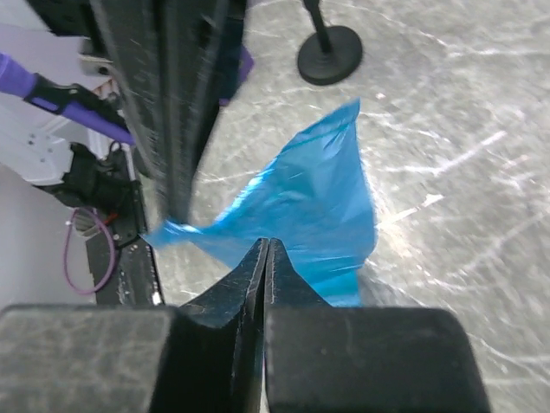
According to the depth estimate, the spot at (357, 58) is 530 millimeters from the camera.
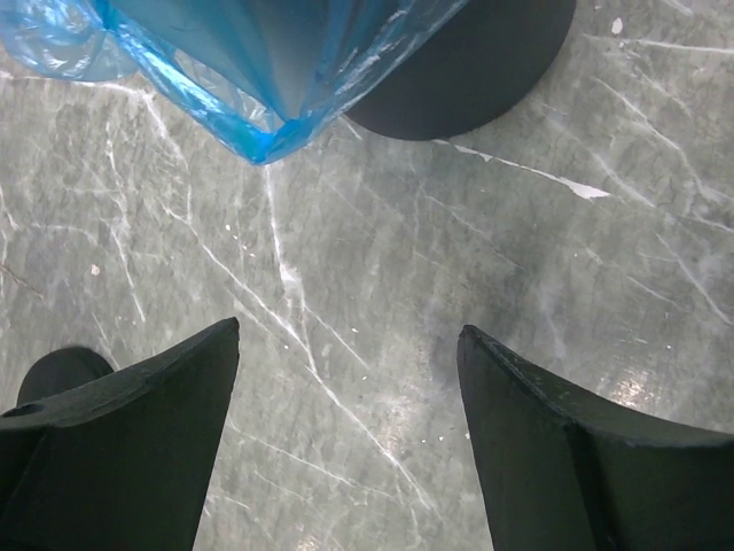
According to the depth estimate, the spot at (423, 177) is 269 millimeters from the camera.
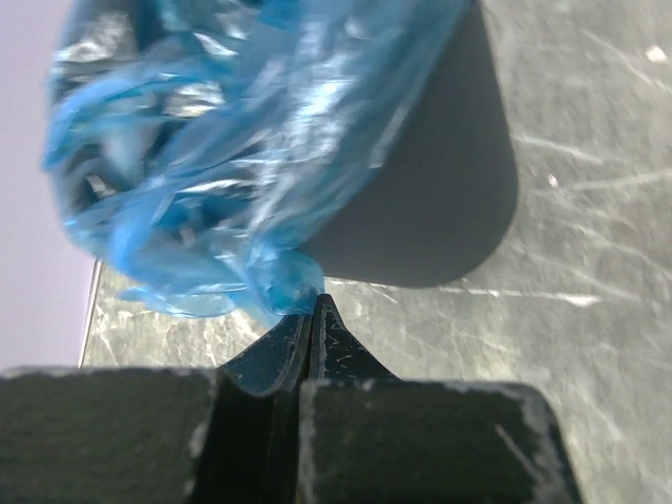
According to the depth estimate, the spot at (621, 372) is 260 millimeters from the camera.
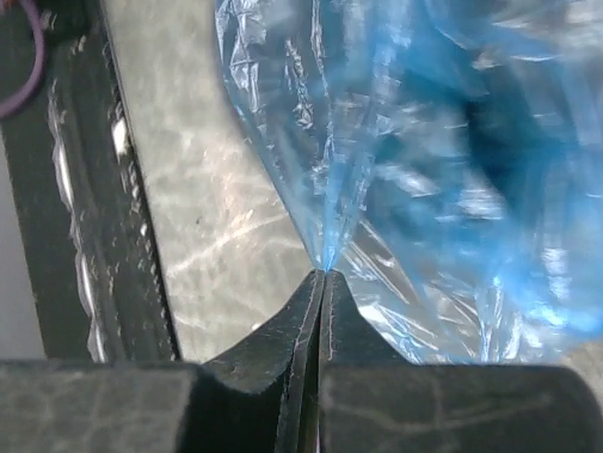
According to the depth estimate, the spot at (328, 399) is 33 millimeters from the camera.
